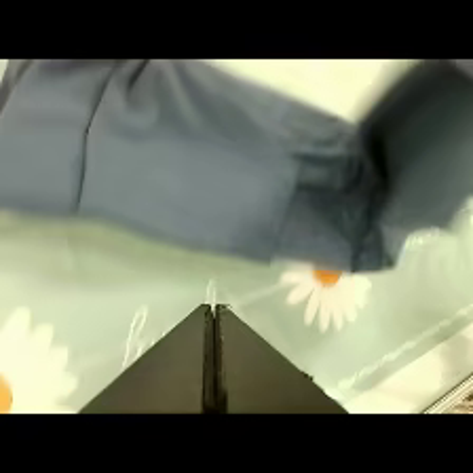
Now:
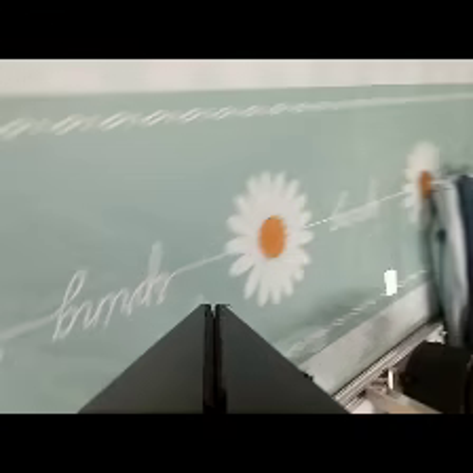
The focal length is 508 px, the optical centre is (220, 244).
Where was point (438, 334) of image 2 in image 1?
out of view
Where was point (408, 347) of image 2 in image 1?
out of view
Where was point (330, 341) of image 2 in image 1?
[402, 364]
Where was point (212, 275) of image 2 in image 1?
[269, 305]
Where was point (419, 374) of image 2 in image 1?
out of view
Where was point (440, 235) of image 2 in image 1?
out of view
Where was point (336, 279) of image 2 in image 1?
[404, 301]
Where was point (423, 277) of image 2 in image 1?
out of view
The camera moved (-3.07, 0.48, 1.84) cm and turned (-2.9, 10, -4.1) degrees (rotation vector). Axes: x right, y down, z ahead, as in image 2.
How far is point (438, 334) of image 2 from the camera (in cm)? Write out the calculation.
Same point in image 1: out of view, so can't triangulate
Depth: about 68.8 cm
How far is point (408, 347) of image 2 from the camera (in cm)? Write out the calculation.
Same point in image 1: out of view, so can't triangulate
Depth: about 63.5 cm
